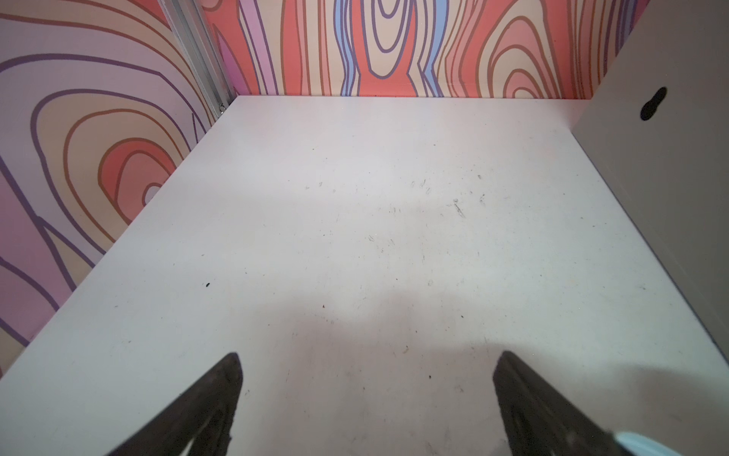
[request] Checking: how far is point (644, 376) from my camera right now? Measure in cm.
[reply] Around 15.0 centimetres
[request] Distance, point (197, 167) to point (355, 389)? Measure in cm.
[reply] Around 27.9 centimetres
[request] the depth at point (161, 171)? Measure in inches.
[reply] Around 13.5 inches
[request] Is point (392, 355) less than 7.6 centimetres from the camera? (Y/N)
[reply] N
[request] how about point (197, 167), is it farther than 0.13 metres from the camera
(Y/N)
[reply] Y
